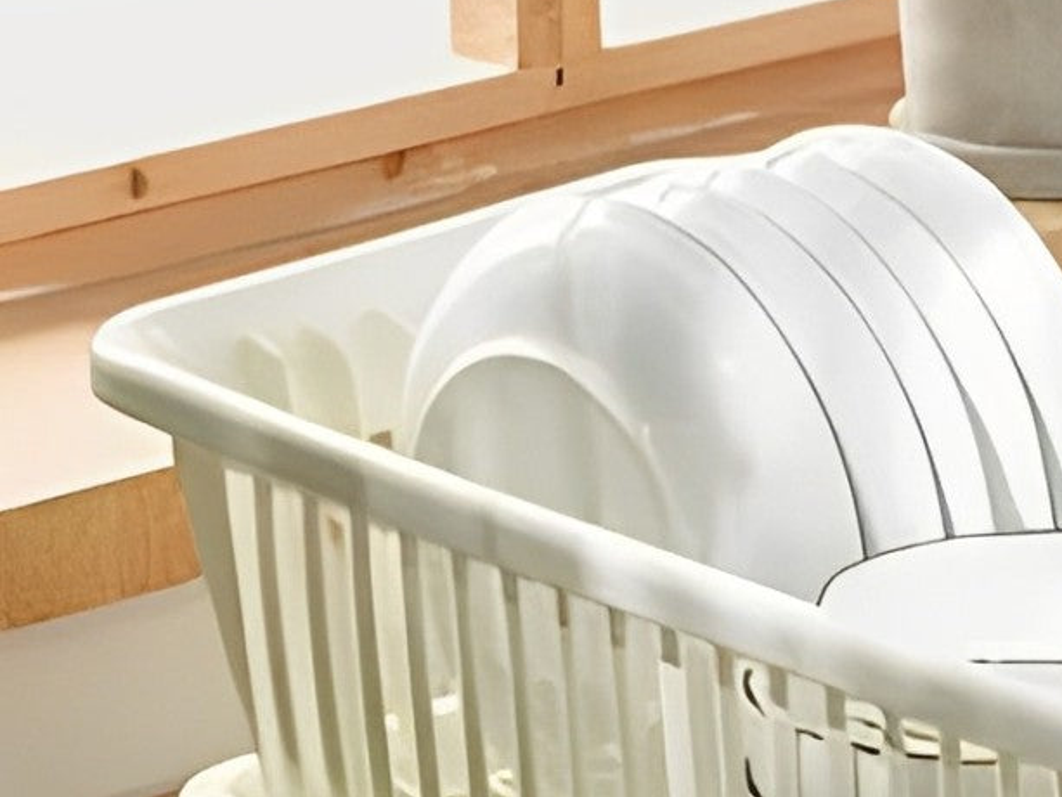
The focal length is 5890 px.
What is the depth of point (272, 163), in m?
2.05
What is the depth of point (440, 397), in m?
1.57
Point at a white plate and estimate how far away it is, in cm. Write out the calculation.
Location: (631, 392)
Edge pixels: (449, 278), (861, 539)
Apparent span = sqrt((861 - 449)**2 + (539 - 278)**2) = 488 px
Real span ~ 12.9 cm
Depth = focal length * real span / apparent span = 5890 * 12.9 / 488 = 155.7 cm
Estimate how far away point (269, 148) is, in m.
2.04
